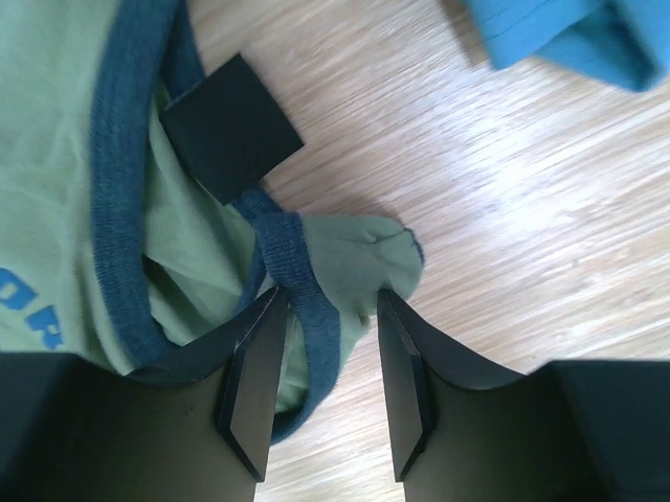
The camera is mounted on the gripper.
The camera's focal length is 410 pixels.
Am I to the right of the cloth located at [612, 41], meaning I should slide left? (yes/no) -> No
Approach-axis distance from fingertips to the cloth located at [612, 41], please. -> Roughly 4.6 centimetres
